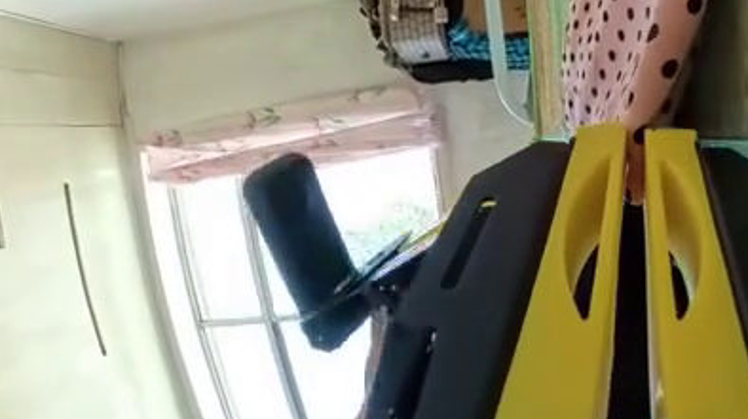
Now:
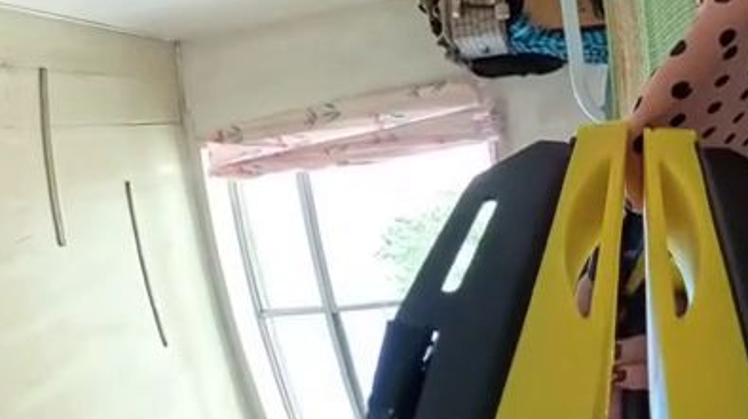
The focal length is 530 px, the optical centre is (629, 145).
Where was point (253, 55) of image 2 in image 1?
[194, 57]
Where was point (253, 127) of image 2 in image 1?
[192, 131]
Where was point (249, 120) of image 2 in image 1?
[189, 123]
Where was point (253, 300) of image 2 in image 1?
[193, 309]
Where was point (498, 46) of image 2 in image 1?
[437, 51]
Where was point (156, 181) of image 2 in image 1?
[95, 184]
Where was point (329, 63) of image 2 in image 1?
[269, 66]
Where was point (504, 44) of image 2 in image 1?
[443, 49]
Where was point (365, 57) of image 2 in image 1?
[306, 61]
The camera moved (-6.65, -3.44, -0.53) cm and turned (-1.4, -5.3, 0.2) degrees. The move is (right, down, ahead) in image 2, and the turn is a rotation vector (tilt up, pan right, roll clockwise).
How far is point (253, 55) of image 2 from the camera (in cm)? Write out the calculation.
In image 1: (194, 57)
Lens distortion: too large to triangulate
Depth: about 290.4 cm
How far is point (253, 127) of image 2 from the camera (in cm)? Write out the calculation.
In image 1: (192, 131)
Lens distortion: too large to triangulate
Depth: about 290.9 cm
